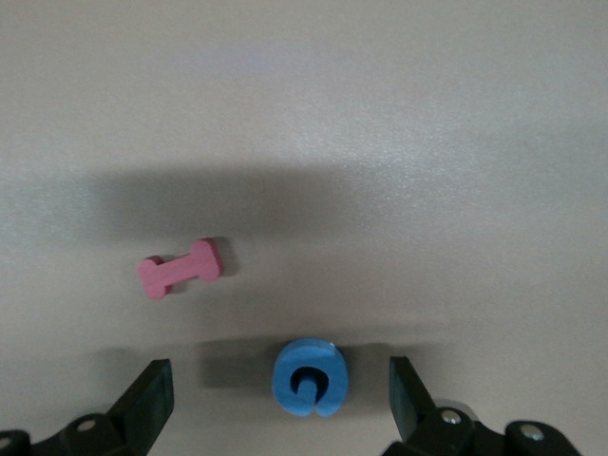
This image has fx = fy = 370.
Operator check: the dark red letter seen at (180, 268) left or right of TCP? left
